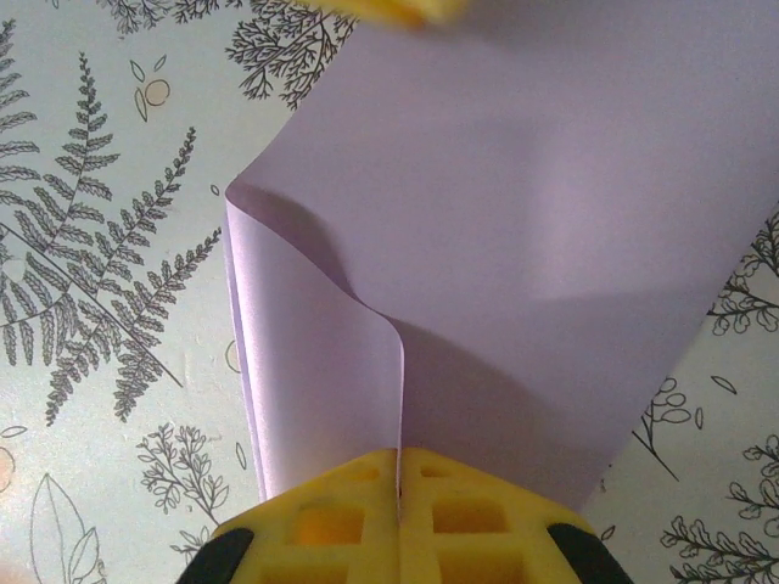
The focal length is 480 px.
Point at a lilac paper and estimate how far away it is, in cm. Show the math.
Position in the image: (542, 183)
Opposite edges: (338, 58), (709, 300)
Apparent span = sqrt((709 - 338)^2 + (300 - 58)^2) = 443 px
Physical span: about 9.8 cm
Depth = focal length * physical span / apparent span = 480 * 9.8 / 443 = 10.6 cm
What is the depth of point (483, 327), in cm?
9.7
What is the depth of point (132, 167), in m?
0.12
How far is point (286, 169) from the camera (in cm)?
11.1
